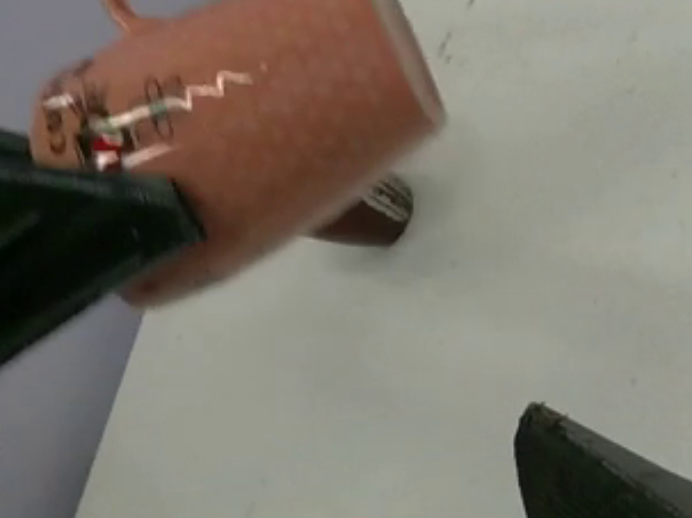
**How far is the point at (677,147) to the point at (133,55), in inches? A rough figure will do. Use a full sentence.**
The point at (133,55) lies at a distance from the point at (677,147) of about 11 in.

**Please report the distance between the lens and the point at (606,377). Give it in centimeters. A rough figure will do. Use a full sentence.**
Looking through the camera, the point at (606,377) is about 40 cm away.

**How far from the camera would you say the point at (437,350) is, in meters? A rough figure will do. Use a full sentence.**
From where the picture was taken, the point at (437,350) is about 0.48 m away.

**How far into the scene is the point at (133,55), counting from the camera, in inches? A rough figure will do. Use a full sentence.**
In camera coordinates, the point at (133,55) has a depth of 8 in.

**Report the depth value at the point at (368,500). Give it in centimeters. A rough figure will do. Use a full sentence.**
Along the camera's viewing axis, the point at (368,500) is 49 cm out.

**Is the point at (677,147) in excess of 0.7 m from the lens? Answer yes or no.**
no

